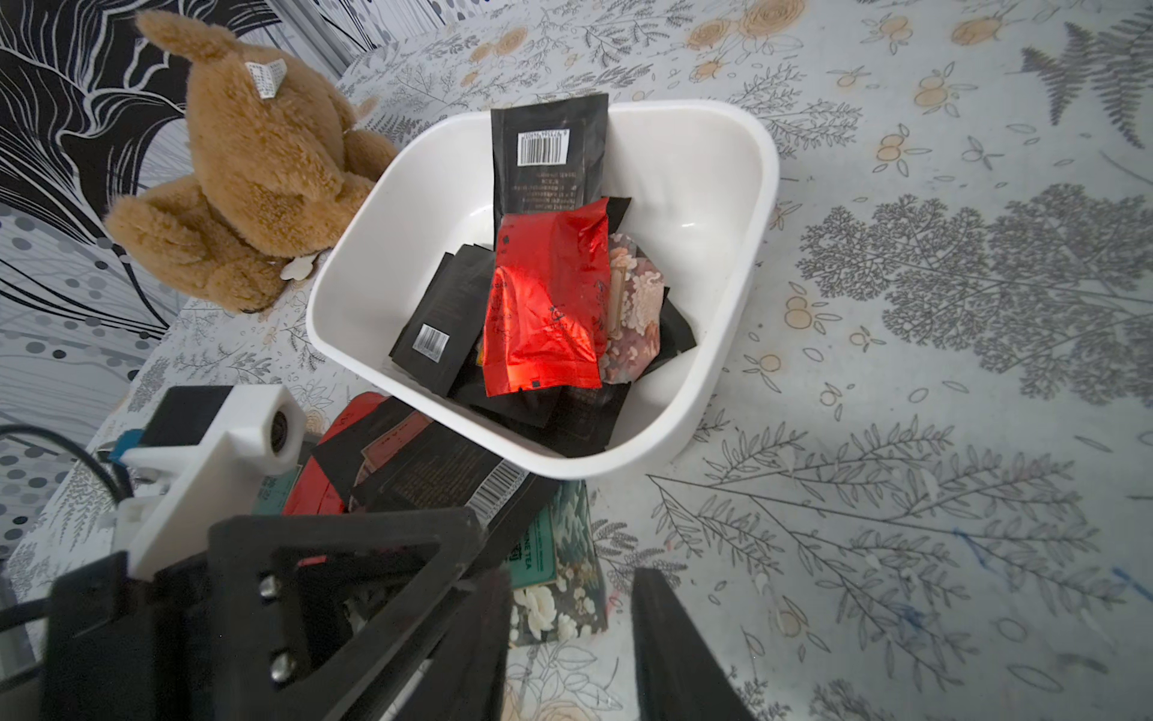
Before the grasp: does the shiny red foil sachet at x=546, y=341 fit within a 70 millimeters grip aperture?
Yep
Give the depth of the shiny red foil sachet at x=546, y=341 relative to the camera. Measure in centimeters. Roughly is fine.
17 centimeters
